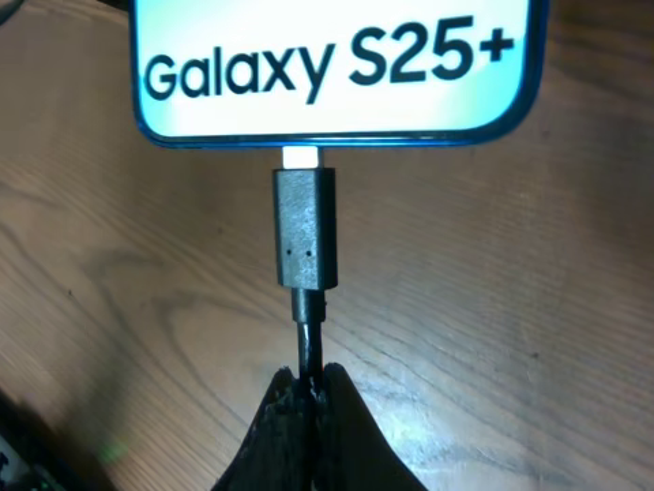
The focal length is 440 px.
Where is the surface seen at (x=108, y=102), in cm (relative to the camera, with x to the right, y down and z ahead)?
(-20.6, -13.4, 40.1)

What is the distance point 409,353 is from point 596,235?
0.382 ft

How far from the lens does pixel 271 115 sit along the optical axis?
0.08 metres

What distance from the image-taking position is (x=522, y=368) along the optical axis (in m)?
0.24

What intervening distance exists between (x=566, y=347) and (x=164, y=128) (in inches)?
8.85

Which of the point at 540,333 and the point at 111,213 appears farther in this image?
the point at 111,213

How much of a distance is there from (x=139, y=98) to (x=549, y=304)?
8.77 inches

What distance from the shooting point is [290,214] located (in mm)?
85

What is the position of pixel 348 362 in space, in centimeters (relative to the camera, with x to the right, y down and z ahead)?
(1.3, 7.3, 28.0)

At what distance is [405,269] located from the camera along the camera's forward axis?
27.1 centimetres

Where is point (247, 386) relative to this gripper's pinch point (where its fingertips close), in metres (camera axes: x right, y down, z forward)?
(-0.050, 0.065, 0.214)

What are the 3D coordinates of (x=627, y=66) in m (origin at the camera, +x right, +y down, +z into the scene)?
(0.153, -0.092, 0.234)

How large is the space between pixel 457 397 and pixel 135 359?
0.833 feet

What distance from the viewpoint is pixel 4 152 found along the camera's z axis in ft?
1.54

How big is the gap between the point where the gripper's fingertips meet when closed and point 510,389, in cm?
18.4

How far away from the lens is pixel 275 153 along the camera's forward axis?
318mm

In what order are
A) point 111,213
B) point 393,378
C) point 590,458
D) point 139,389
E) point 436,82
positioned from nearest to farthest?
point 436,82, point 590,458, point 393,378, point 139,389, point 111,213

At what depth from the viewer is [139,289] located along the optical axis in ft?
1.19

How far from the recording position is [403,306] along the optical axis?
0.27 metres

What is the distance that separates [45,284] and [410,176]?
0.36 metres

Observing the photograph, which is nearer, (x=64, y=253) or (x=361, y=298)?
(x=361, y=298)

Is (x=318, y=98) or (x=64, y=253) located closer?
(x=318, y=98)

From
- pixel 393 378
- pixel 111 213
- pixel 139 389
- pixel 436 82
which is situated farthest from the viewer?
pixel 111 213

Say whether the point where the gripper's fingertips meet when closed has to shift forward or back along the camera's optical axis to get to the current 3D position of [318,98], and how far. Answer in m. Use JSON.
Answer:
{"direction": "back", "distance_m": 0.018}

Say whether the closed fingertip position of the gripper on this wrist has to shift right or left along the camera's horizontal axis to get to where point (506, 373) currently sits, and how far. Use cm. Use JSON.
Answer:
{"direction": "right", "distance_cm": 10.2}

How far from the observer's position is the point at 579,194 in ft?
0.78

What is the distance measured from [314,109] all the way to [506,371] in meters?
0.21
